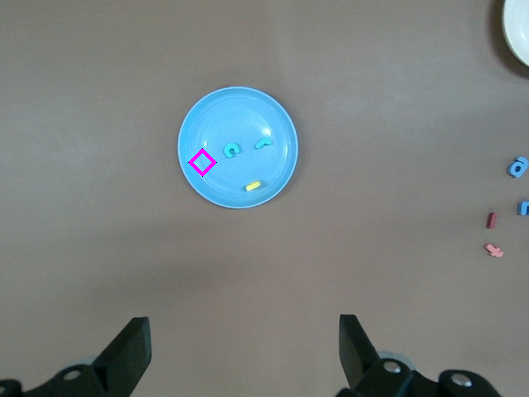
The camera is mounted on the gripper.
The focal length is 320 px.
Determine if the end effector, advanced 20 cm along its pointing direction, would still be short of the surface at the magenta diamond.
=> Yes
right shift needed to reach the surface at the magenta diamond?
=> No
